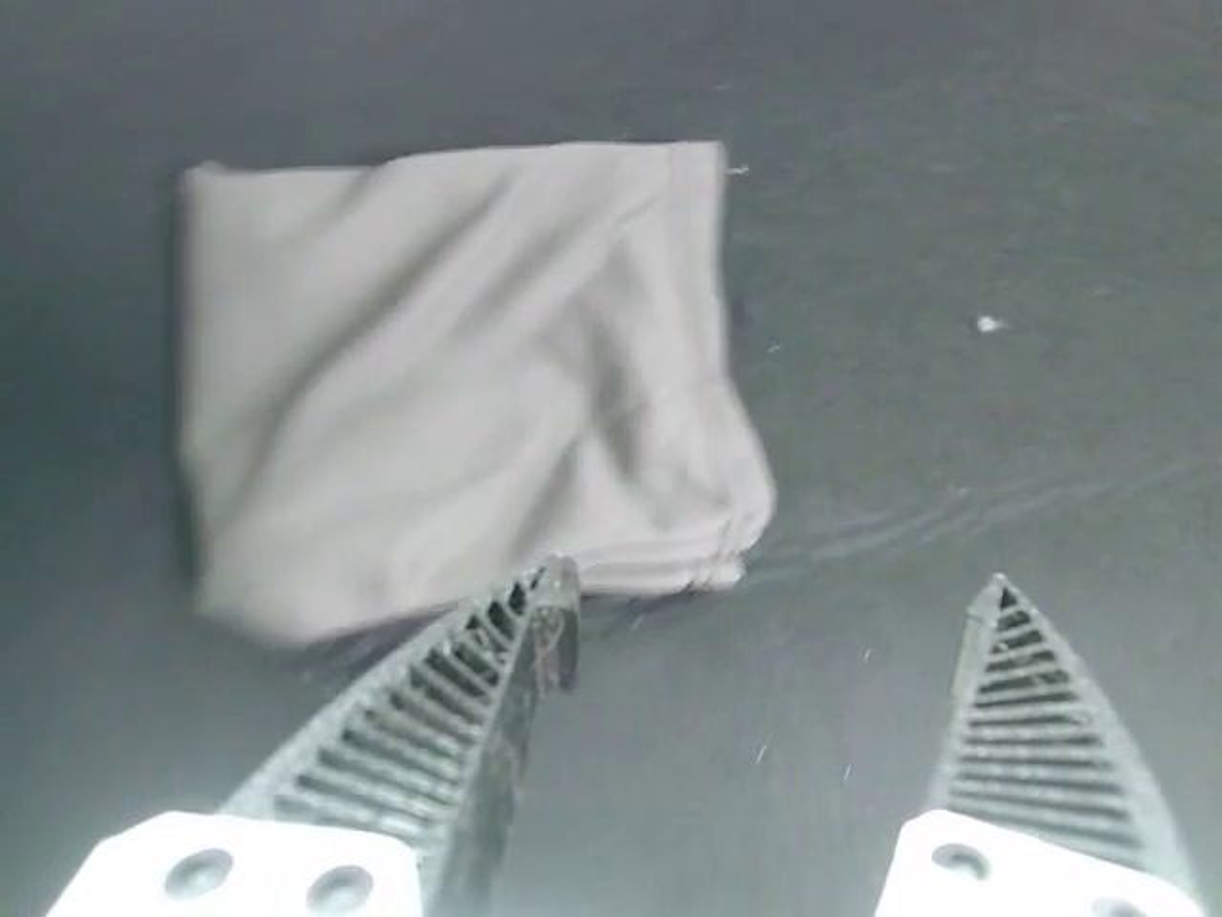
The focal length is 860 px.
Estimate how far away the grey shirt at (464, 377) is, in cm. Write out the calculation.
True size ~ 19.1 cm
Endpoints: (181, 412), (727, 345)
Apparent size = sqrt((727 - 181)**2 + (412 - 345)**2) = 550 px
Depth = focal length * true size / apparent size = 860 * 19.1 / 550 = 29.9 cm
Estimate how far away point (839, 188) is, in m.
0.347
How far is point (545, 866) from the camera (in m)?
0.296
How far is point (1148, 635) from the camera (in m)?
0.333
